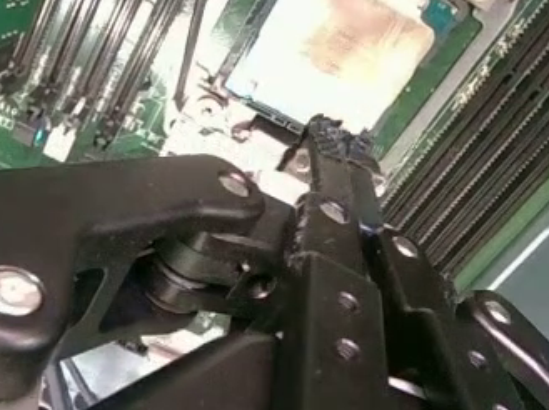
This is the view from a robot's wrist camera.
Looking at point column 144, row 264 and the cpu @ column 334, row 25, the camera sits closer to point column 144, row 264.
As for point column 523, row 255 and point column 291, row 260, the farther away is point column 523, row 255.
The actual distance between the cpu @ column 334, row 25 and point column 291, row 260 is close to 10 centimeters.
